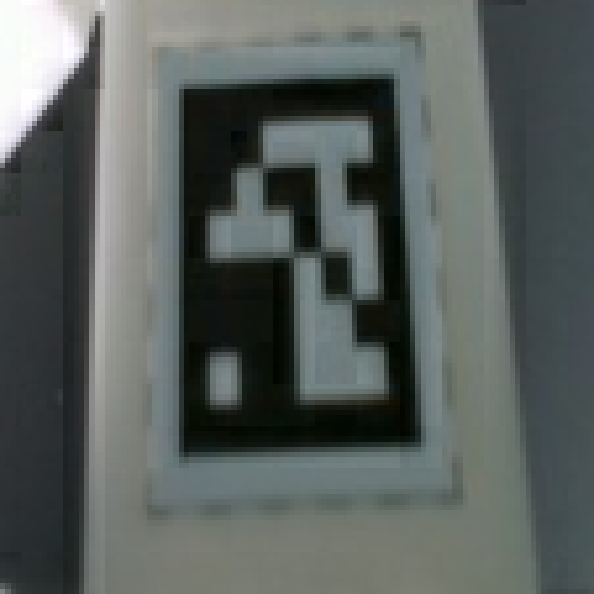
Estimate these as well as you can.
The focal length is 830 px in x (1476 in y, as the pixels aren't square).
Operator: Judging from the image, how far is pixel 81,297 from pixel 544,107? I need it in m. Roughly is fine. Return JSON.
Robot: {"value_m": 0.14}
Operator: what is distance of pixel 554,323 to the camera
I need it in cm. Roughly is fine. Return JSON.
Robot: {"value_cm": 28}
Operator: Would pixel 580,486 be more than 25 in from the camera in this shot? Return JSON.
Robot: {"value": false}
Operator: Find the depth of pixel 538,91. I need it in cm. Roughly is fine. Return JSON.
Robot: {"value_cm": 24}
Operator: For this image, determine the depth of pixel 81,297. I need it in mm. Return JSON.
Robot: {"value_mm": 259}
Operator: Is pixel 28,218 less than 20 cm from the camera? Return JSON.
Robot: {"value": false}
